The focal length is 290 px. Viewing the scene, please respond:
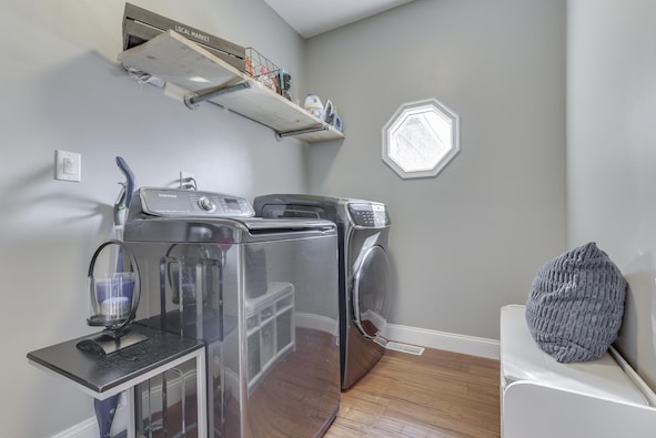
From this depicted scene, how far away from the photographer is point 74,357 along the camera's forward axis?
2.66 feet

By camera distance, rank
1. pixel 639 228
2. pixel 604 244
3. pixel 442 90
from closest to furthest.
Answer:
pixel 639 228 < pixel 604 244 < pixel 442 90

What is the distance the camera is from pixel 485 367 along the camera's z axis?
1.83m

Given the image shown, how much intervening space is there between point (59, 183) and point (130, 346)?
76cm

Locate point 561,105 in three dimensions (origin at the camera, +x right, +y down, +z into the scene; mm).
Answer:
(1479, -714, 1799)

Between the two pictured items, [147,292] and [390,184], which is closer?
[147,292]

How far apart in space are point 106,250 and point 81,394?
59 centimetres

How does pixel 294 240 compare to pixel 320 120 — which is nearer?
pixel 294 240

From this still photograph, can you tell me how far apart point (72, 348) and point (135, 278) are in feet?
0.80

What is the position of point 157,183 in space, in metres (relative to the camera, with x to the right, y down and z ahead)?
(-0.87, -0.18, 1.51)

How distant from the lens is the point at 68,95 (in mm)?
1207

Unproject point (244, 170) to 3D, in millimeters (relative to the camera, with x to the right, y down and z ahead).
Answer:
(-583, -341, 2067)

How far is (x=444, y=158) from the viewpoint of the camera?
2.13 metres

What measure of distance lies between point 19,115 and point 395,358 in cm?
227

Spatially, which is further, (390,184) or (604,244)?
(390,184)

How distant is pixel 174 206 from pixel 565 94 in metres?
2.31

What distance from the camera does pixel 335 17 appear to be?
245 cm

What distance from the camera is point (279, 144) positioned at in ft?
7.93

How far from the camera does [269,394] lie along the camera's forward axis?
3.05 feet

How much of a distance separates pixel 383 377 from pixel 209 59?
1.96 metres

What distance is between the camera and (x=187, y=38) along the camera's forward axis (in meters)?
1.26

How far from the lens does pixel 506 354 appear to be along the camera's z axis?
3.24ft

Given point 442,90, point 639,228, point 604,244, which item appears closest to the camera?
point 639,228
